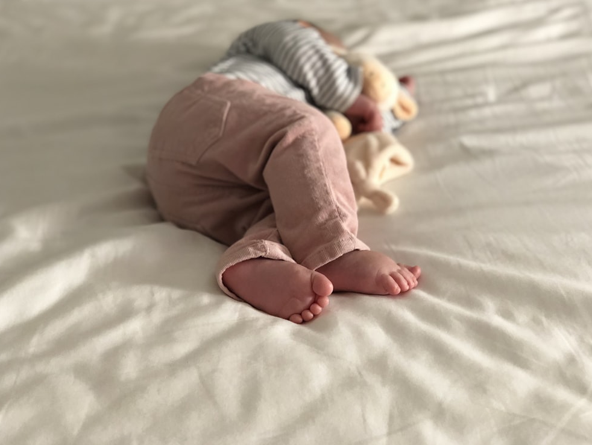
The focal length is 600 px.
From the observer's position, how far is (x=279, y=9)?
151 centimetres

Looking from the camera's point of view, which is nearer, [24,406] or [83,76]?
[24,406]

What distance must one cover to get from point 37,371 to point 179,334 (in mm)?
140

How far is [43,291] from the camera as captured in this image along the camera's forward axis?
2.25 feet

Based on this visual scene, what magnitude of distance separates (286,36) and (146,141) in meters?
0.32

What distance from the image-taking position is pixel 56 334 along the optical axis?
64cm

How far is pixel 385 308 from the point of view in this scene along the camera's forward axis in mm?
664

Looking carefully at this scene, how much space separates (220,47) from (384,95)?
46cm

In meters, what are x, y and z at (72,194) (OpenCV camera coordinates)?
(-0.34, -0.04, 0.93)

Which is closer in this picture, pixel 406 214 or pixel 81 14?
pixel 406 214

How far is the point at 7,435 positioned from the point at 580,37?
52.1 inches

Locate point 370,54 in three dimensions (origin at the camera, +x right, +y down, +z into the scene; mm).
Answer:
(166, -374, 1343)

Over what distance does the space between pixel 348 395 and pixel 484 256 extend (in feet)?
0.99

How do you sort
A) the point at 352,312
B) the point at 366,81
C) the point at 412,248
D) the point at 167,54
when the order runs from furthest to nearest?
1. the point at 167,54
2. the point at 366,81
3. the point at 412,248
4. the point at 352,312

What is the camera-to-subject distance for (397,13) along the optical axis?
4.83ft

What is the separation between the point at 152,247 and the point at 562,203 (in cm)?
56

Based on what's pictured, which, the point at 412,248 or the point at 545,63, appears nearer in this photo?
the point at 412,248

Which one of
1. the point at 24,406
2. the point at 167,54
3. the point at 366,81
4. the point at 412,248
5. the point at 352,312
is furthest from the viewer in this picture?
the point at 167,54

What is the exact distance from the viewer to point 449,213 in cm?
86

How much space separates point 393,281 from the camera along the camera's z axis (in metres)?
0.69

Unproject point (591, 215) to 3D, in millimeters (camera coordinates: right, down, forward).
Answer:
(396, -9, 807)

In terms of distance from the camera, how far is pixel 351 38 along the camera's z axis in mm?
1373

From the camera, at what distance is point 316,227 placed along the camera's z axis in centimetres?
72
